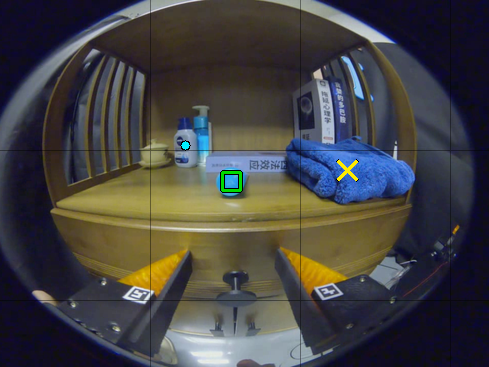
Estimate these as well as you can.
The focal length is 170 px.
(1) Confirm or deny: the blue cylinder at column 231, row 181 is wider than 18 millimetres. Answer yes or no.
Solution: yes
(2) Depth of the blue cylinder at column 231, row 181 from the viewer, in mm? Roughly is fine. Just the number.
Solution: 180
